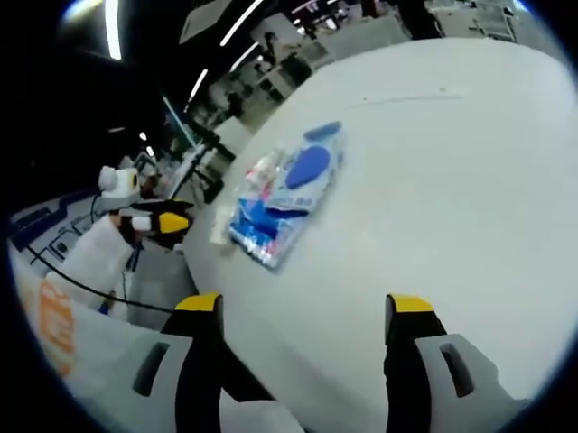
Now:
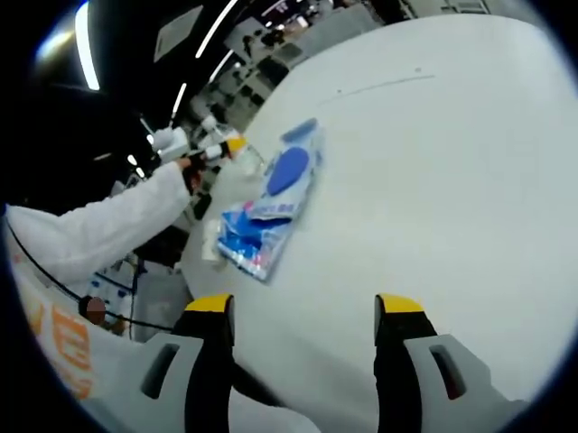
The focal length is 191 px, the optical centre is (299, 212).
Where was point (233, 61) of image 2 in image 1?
[256, 54]
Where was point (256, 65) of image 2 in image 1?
[279, 61]
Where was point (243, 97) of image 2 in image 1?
[262, 91]
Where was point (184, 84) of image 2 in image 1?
[205, 70]
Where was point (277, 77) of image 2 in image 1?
[299, 75]
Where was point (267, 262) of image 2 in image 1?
[279, 252]
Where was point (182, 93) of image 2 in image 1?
[202, 78]
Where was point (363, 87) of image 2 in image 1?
[388, 98]
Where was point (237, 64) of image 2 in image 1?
[260, 57]
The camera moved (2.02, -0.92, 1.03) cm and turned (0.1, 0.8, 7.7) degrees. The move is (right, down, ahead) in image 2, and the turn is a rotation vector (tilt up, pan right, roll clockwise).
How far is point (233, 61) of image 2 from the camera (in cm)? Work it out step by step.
Match in image 1: (256, 54)
Lens distortion: too large to triangulate
Depth by eye: about 302.0 cm
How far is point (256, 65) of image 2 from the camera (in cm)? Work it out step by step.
Match in image 1: (279, 61)
Lens distortion: too large to triangulate
Depth by eye: about 265.8 cm
